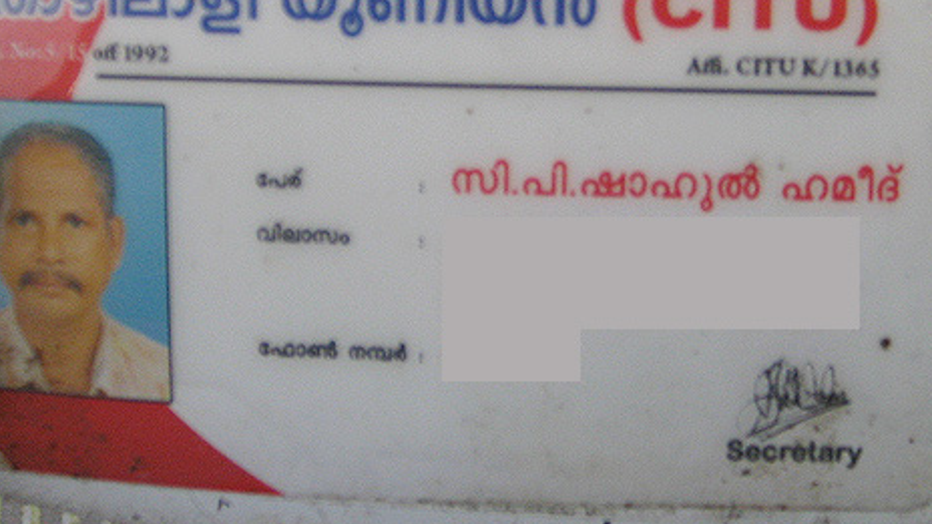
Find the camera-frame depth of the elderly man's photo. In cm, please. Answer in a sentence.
It's about 8.9 cm away.
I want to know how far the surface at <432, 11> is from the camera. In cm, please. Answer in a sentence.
Its depth is about 8.6 cm.
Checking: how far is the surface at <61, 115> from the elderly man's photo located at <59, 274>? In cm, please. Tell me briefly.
roughly 1.3 cm
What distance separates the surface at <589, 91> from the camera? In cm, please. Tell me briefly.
8.7 cm from the camera.
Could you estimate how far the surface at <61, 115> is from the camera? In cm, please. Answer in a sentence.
I'd estimate 8.8 cm.
